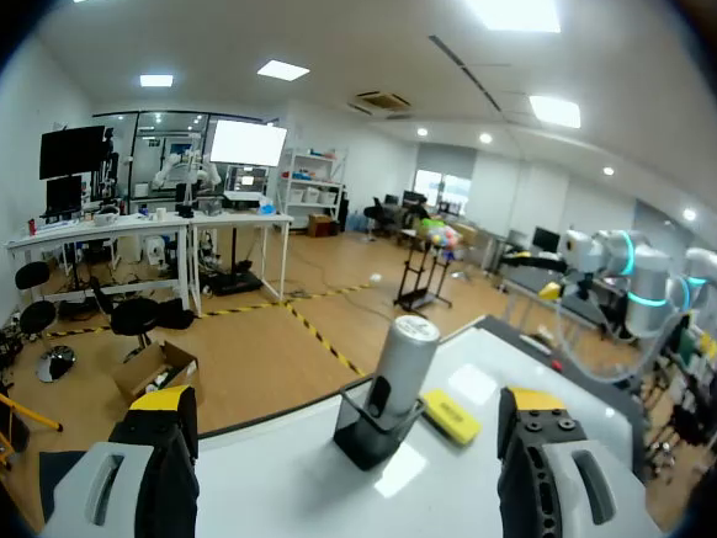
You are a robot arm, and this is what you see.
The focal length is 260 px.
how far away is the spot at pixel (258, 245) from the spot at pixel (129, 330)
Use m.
2.97
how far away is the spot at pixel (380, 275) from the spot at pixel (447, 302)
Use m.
0.93
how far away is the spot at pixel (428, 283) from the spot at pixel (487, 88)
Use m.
2.48
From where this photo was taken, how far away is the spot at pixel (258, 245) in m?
3.72
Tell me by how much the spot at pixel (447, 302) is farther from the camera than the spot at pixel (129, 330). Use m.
1.99
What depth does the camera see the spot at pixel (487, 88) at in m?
2.22
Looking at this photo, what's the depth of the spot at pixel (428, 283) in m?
2.86
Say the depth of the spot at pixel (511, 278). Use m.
1.48
